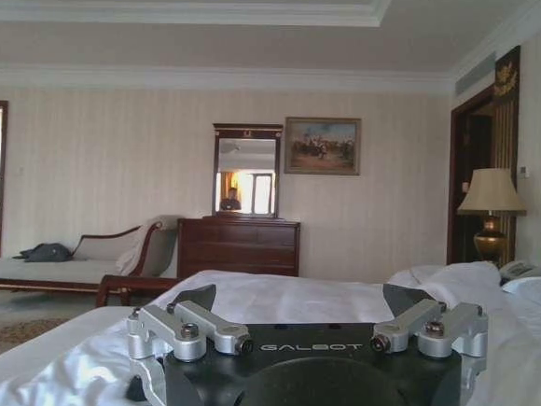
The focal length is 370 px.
distance camera the surface at (428, 147)
Answer:
Measured from the camera, the surface at (428, 147) is 384 cm away.
Estimate, in the real 3D scene, the distance from the surface at (525, 105) to the surface at (215, 63).
Answer:
The surface at (215, 63) lies at a distance from the surface at (525, 105) of about 280 cm.
For this image, is the camera closer to the surface at (330, 23) or not, when compared with the surface at (215, 63)? Yes or no?
Answer:
yes
